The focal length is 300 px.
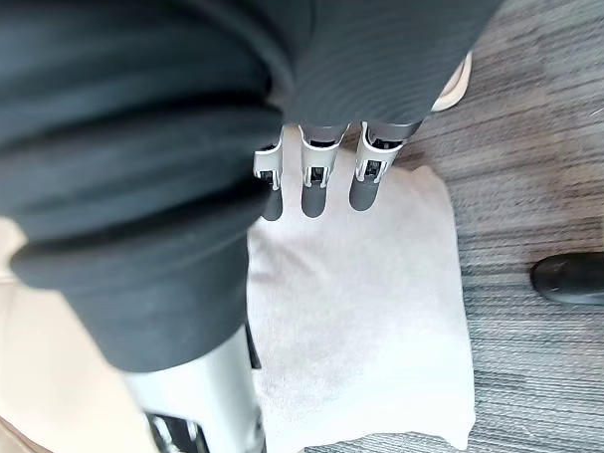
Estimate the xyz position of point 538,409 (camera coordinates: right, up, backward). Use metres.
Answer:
(0.314, -0.243, -0.400)

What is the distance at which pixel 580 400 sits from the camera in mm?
382

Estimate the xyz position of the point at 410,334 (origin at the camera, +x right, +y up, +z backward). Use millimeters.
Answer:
(117, -117, -328)

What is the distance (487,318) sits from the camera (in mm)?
445

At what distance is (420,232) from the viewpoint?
0.373 meters

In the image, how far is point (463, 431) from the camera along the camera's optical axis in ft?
1.261

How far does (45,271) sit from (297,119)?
6.4 centimetres

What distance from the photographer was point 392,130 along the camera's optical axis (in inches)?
4.50

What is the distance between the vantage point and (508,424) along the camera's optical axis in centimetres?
41.2

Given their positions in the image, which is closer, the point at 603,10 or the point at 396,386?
the point at 396,386

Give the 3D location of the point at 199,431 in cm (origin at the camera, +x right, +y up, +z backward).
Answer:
(-2.2, -4.3, -6.2)

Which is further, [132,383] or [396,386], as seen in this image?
[396,386]

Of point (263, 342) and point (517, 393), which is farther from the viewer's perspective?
point (517, 393)

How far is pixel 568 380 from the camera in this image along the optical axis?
1.285 ft

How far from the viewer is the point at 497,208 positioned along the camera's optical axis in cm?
46.3

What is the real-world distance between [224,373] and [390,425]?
32.0 centimetres

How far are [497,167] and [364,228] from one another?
0.927ft

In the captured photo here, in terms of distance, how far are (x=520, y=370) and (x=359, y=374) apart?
278 millimetres

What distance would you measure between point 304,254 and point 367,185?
0.463 feet

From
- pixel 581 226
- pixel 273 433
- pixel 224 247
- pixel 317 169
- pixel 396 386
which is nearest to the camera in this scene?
pixel 224 247

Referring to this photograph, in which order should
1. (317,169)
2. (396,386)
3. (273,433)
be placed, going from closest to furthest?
(317,169)
(273,433)
(396,386)

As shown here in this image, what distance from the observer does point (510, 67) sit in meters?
0.486

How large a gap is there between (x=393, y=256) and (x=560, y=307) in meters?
0.264
